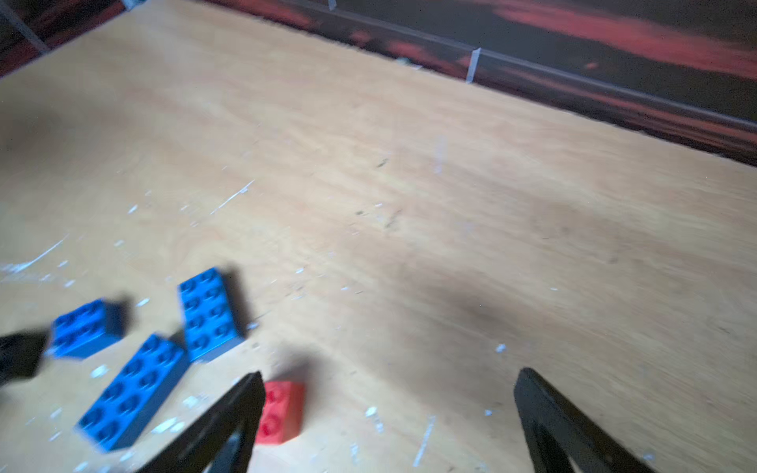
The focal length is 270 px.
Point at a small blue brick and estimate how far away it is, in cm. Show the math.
Position in the image: (86, 326)
Edge pixels: (75, 309), (95, 352)
Size in pixels = √((95 − 75)² + (352 − 309)²) = 47 px
Actual size ≈ 3.5 cm
Distance from the camera = focal length × actual size / size in pixels = 270 × 3.5 / 47 = 20.1 cm
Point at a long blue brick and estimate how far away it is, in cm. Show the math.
Position in the image: (208, 313)
Edge pixels: (193, 277), (221, 354)
Size in pixels = √((221 − 193)² + (354 − 277)²) = 82 px
Actual size ≈ 6.4 cm
Distance from the camera = focal length × actual size / size in pixels = 270 × 6.4 / 82 = 21.1 cm
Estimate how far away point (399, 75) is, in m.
0.390
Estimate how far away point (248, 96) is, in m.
0.368
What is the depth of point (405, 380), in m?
0.205
